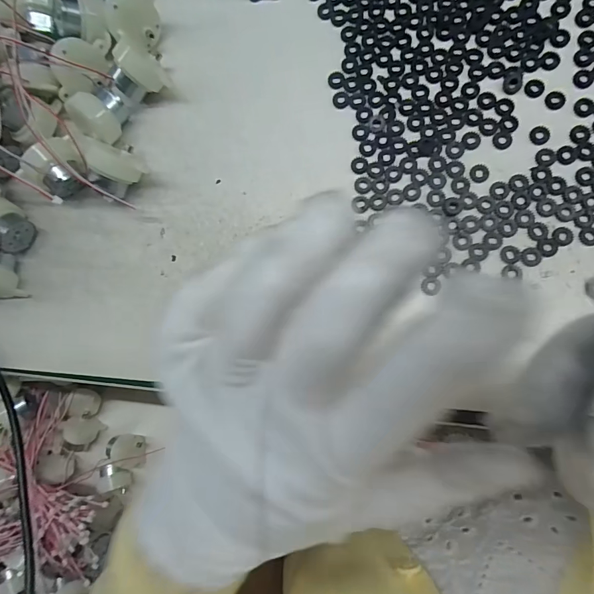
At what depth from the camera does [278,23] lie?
245 mm

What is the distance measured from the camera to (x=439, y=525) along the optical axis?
220mm

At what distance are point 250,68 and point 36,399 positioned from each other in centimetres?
37.2

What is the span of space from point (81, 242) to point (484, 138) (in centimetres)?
26.4

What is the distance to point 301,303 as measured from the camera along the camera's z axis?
0.351 ft

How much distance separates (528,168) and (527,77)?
5.4cm

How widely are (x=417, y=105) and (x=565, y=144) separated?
0.281ft

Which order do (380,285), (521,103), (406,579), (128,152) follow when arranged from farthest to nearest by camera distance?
(128,152) > (521,103) > (406,579) > (380,285)

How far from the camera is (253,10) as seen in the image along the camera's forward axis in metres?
0.248

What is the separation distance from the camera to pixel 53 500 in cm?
32.4

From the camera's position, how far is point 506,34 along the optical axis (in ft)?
0.728

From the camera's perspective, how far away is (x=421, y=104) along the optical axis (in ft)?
0.743

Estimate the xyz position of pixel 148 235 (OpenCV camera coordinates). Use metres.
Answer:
(-0.098, -0.041, 0.247)

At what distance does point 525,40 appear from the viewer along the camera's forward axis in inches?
8.66

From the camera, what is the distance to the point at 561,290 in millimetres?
207

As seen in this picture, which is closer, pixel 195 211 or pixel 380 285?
pixel 380 285

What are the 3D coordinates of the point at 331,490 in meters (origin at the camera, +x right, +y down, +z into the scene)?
(0.010, 0.059, 0.115)

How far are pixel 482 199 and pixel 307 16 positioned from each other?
6.37 inches

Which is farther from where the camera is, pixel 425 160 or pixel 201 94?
pixel 201 94

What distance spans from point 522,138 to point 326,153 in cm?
11.3

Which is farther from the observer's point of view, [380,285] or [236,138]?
[236,138]

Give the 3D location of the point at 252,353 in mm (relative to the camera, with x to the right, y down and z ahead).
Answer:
(-14, 17, 113)

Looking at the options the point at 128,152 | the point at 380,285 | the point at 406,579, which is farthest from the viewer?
the point at 128,152
